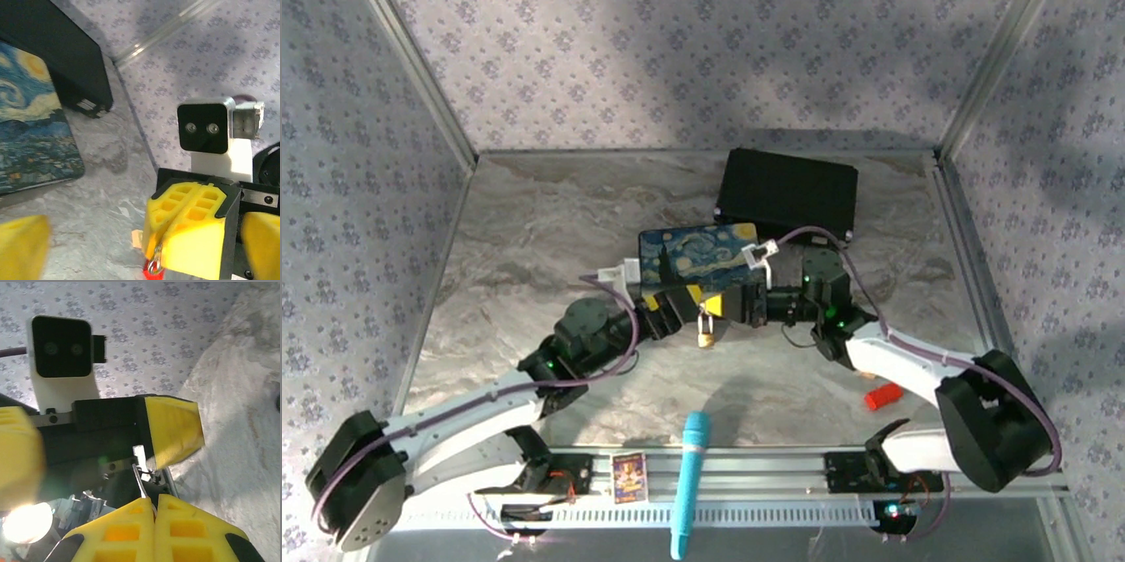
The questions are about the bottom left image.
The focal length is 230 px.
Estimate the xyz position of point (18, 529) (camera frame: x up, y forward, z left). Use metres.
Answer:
(-0.295, 0.639, 0.336)

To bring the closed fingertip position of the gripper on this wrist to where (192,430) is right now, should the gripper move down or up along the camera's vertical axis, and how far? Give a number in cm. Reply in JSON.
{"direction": "up", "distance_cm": 3.1}

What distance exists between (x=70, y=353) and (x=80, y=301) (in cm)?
51.0

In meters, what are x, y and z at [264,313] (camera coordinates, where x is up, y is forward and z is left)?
(0.218, 0.439, -0.250)

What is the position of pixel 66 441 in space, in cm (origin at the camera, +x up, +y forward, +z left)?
(-1.4, 16.8, 5.3)

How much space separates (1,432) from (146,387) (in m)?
0.627

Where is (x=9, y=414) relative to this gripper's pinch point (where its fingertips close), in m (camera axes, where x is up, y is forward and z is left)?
(0.039, 0.027, 0.073)

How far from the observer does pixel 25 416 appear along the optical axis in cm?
12.0

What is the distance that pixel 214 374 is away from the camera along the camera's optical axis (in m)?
0.522

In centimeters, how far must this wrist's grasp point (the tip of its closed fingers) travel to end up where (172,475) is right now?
42.8

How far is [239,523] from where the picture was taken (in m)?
0.294

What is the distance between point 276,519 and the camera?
0.826ft

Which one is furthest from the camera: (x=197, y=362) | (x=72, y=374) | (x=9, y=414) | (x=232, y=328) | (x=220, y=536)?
(x=197, y=362)

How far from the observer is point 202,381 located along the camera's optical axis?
563 mm

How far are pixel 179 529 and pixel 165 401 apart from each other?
0.101m

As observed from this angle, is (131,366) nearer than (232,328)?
No

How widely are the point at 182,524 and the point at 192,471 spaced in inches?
15.32

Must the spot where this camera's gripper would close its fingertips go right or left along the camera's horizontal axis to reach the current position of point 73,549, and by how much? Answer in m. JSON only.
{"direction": "left", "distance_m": 0.023}

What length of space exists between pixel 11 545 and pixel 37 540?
0.251 feet

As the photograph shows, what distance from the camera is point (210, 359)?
0.574 metres

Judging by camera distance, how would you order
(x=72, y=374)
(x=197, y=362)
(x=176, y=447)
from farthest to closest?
1. (x=197, y=362)
2. (x=72, y=374)
3. (x=176, y=447)

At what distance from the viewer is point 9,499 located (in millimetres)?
102

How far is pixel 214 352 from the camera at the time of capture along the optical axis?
1.867ft

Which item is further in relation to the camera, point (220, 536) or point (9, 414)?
point (9, 414)

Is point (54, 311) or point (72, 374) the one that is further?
point (54, 311)

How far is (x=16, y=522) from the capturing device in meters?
0.634

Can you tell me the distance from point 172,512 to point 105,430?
0.117 m
